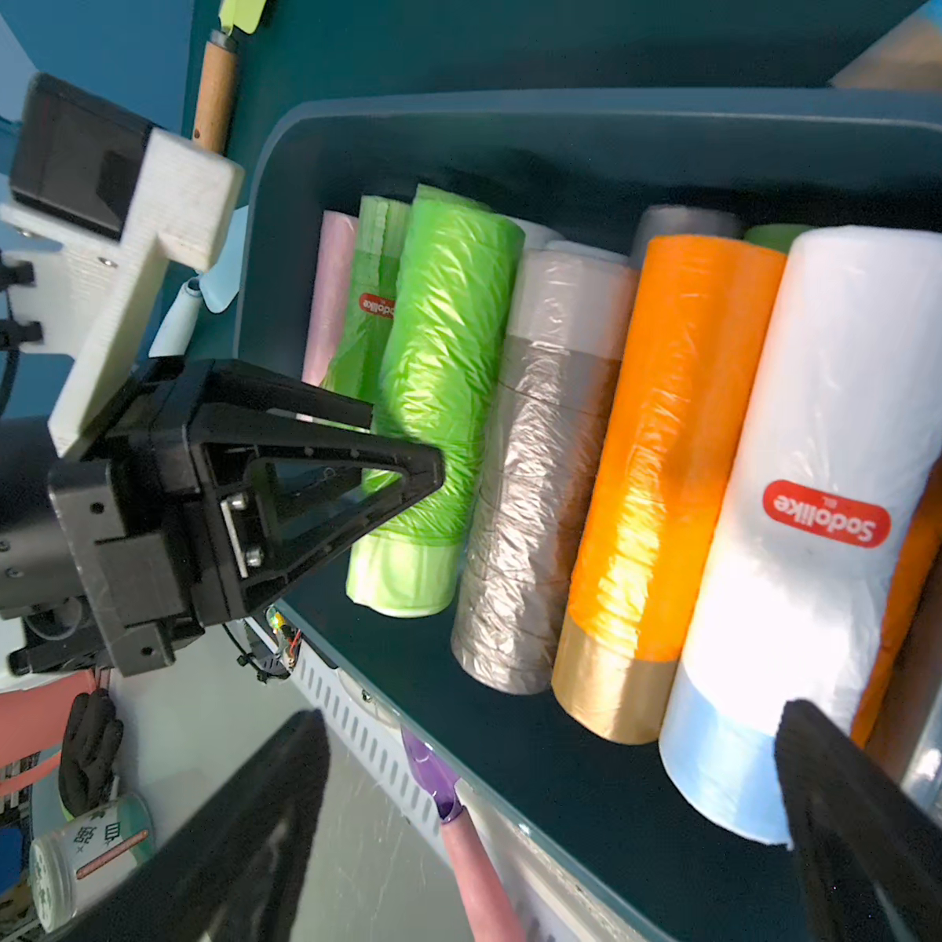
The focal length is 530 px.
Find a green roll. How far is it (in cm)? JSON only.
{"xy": [463, 246], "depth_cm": 19.2}
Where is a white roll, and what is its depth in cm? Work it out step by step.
Position in the image: (882, 305)
Opposite edges: (733, 830), (904, 231)
Apparent size = sqrt((904 - 733)^2 + (830 - 231)^2) = 623 px
Actual size ≈ 14.6 cm
Depth = focal length * actual size / apparent size = 530 * 14.6 / 623 = 12.4 cm
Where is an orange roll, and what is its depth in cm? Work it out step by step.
Position in the image: (710, 282)
Opposite edges: (592, 731), (721, 238)
Apparent size = sqrt((721 - 592)^2 + (731 - 238)^2) = 510 px
Actual size ≈ 14.7 cm
Depth = focal length * actual size / apparent size = 530 * 14.7 / 510 = 15.3 cm
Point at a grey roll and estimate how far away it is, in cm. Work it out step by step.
Position in the image: (573, 296)
Opposite edges: (492, 687), (583, 253)
Apparent size = sqrt((583 - 492)^2 + (687 - 253)^2) = 443 px
Actual size ≈ 14.5 cm
Depth = focal length * actual size / apparent size = 530 * 14.5 / 443 = 17.3 cm
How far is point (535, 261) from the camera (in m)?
0.179
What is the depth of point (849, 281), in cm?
12.5
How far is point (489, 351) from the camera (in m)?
0.198
